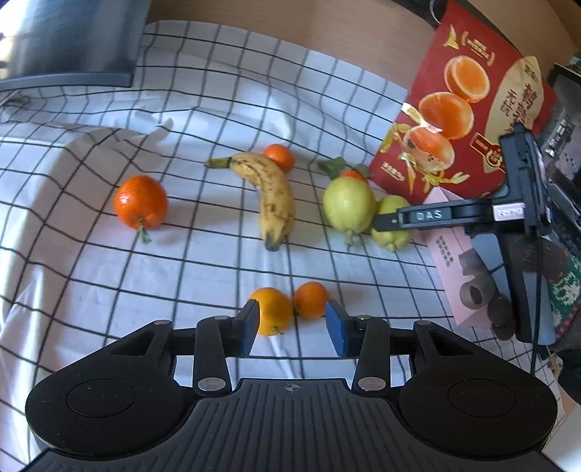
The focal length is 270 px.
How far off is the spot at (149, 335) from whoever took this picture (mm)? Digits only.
82

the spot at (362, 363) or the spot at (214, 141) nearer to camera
spot at (362, 363)

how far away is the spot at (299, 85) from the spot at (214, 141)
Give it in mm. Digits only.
172

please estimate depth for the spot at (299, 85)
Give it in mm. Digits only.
384

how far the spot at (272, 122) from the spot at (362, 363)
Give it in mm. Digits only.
346

